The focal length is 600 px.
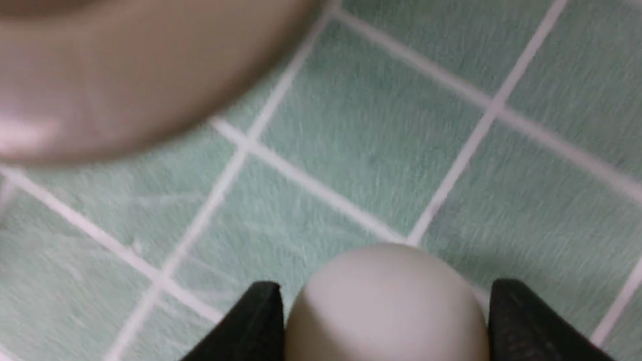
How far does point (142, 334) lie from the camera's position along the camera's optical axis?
146 millimetres

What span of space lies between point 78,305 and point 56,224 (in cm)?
2.0

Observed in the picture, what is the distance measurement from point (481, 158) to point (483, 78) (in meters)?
0.019

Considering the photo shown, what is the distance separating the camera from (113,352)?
0.147 meters

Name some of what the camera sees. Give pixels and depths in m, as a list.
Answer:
- round white table tennis ball (386,325): 0.100 m

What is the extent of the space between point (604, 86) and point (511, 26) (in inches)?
1.00

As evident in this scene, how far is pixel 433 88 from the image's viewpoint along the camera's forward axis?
140mm

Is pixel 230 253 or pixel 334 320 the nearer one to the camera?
pixel 334 320

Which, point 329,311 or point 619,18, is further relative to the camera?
point 619,18

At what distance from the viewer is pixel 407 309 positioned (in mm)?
101

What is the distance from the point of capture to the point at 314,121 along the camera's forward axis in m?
0.144

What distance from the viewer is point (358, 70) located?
0.471 feet

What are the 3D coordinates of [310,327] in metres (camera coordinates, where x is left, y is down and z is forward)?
(0.002, 0.026, 0.106)

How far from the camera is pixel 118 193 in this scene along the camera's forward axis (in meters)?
0.151

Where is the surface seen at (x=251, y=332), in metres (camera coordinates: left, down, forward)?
(0.011, 0.024, 0.096)

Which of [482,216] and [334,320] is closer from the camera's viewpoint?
[334,320]

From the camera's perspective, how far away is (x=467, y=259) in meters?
0.135
